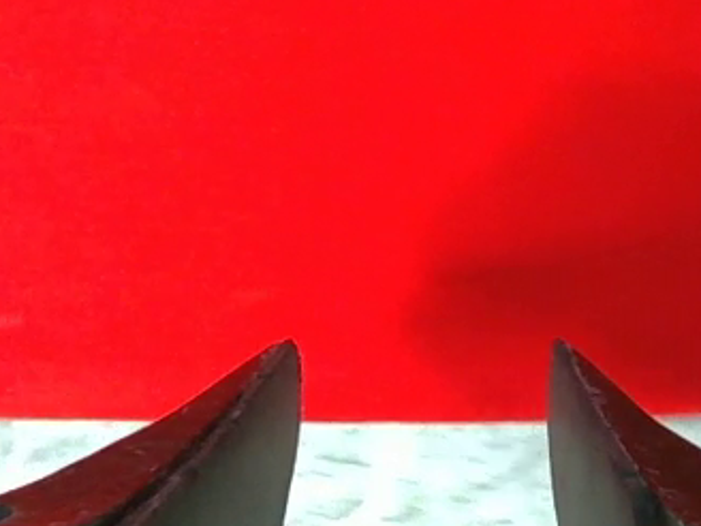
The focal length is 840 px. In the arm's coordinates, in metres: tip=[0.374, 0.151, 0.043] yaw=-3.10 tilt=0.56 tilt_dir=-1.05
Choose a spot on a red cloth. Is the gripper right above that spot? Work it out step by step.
Red cloth: pixel (165, 63)
Where the gripper would land: (460, 307)
Offset right in the picture ≈ -0.061 m
Offset up in the picture ≈ 0.047 m
Picture right, in the arm's axes = (cos(yaw), sin(yaw)) = (cos(-3.10), sin(-3.10)) = (-0.999, -0.042)
Picture up, in the arm's axes = (-sin(yaw), cos(yaw)) = (0.042, -0.999)
Move = offset right × picture right + offset up × picture up = -0.061 × (-0.999, -0.042) + 0.047 × (0.042, -0.999) = (0.063, -0.044) m
Target = tip + move = (0.374, 0.151) + (0.063, -0.044) = (0.437, 0.107) m
Length of the move = √(0.063² + (-0.044)²) = 0.077 m
Lined up (within 0.02 m)? 0.077 ≥ 0.02, so no
